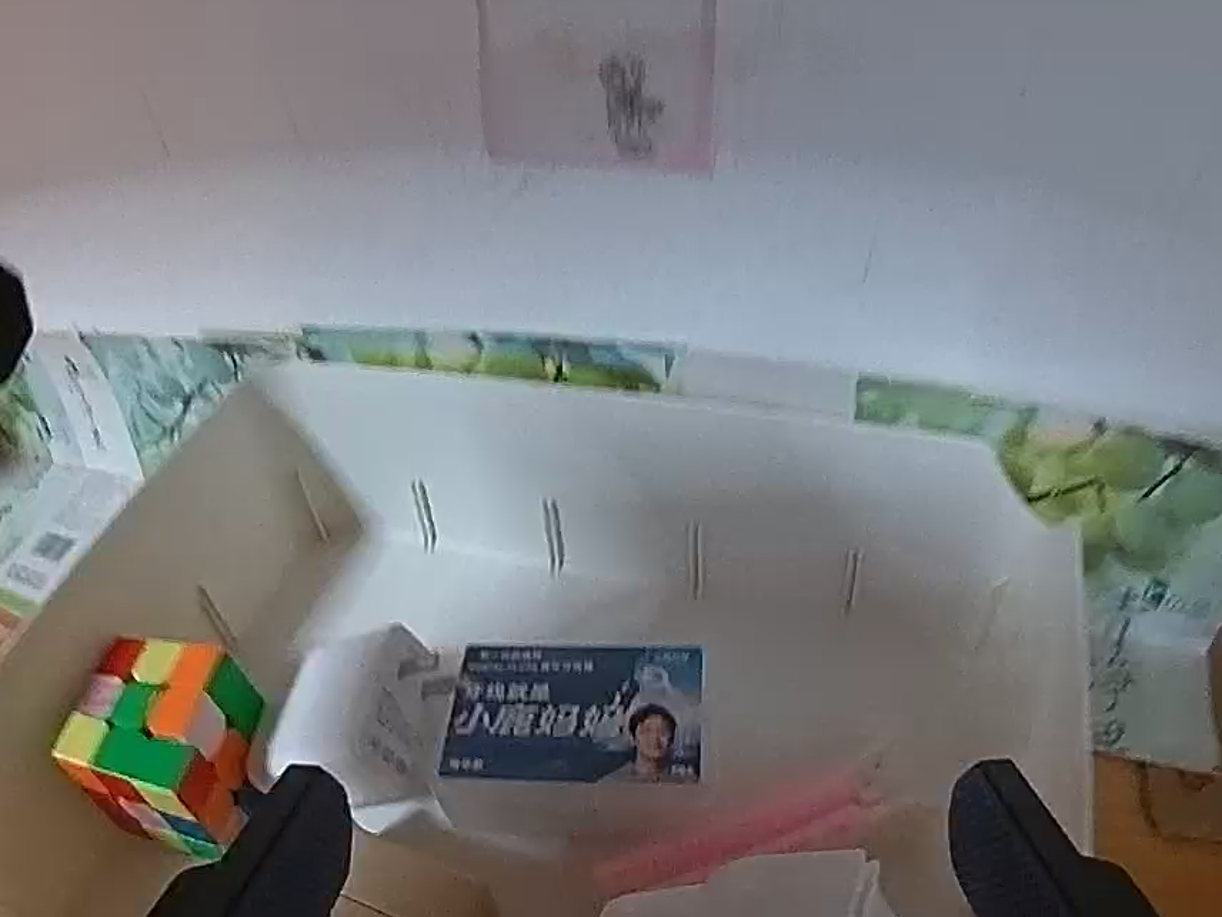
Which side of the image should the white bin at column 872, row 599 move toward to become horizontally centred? Left.
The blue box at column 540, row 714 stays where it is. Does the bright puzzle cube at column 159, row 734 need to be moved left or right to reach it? Right.
